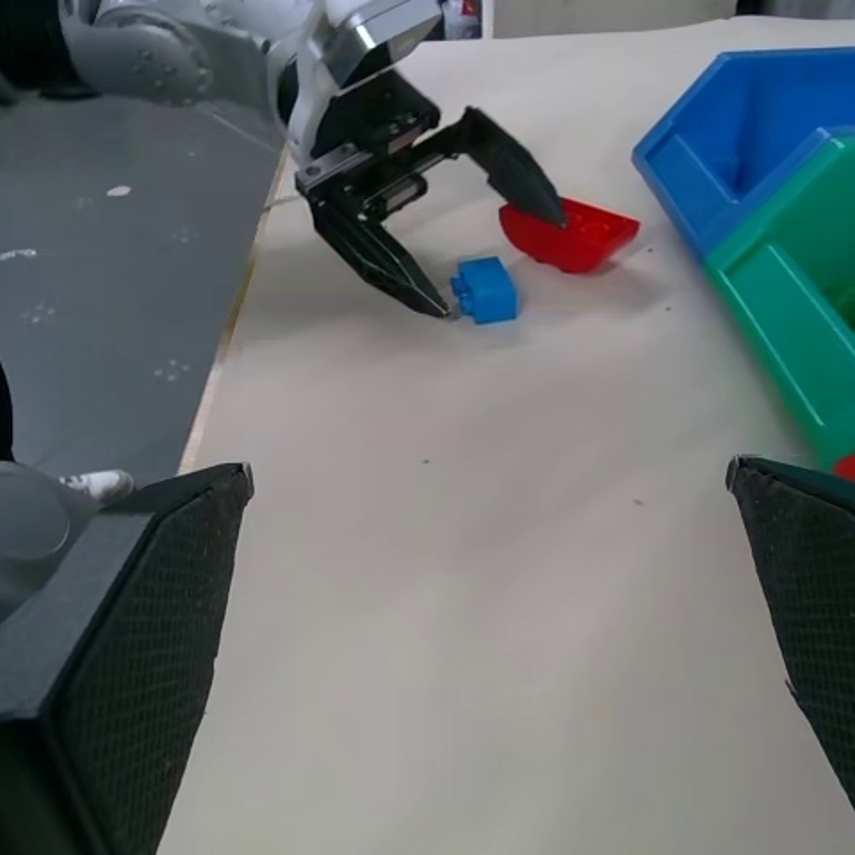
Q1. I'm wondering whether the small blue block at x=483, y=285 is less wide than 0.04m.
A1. yes

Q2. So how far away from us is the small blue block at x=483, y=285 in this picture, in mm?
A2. 306mm

